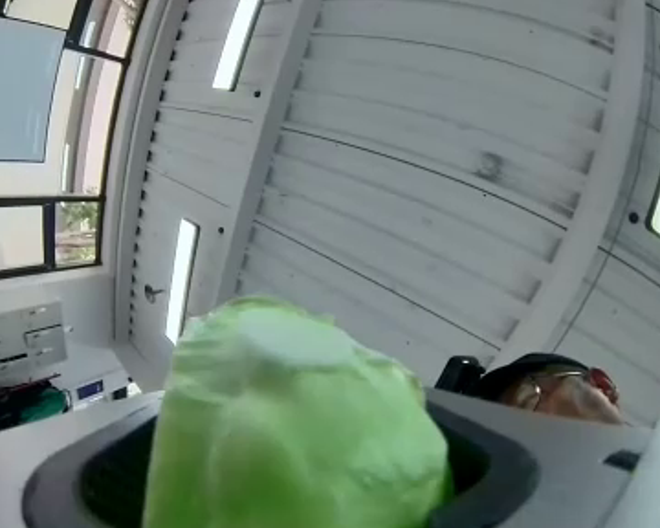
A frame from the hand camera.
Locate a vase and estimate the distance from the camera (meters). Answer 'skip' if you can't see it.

skip

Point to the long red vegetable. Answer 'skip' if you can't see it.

skip

